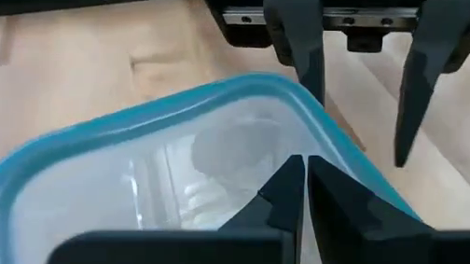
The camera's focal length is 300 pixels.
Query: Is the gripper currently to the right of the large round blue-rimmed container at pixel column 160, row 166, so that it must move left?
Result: yes
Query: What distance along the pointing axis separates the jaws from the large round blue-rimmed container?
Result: about 6.5 cm
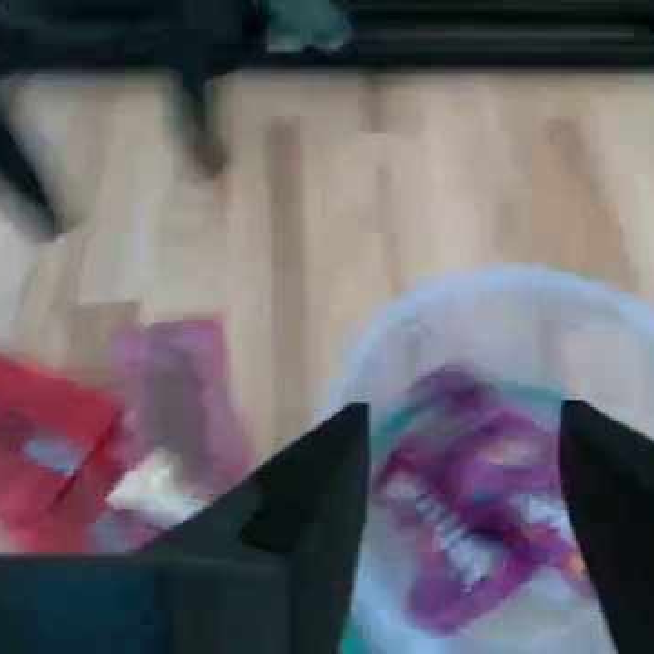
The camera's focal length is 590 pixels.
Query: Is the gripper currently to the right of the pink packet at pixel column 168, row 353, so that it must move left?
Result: yes
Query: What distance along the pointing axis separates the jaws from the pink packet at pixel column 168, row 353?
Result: about 17.2 cm
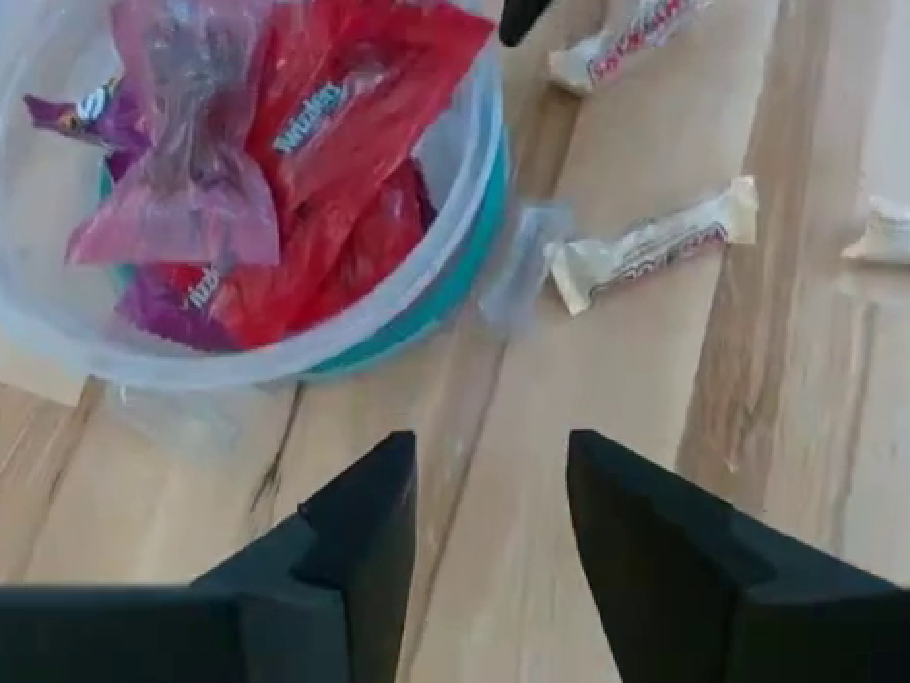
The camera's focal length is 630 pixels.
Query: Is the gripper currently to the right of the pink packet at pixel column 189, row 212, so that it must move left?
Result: yes
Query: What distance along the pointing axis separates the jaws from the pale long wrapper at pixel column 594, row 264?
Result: about 15.6 cm
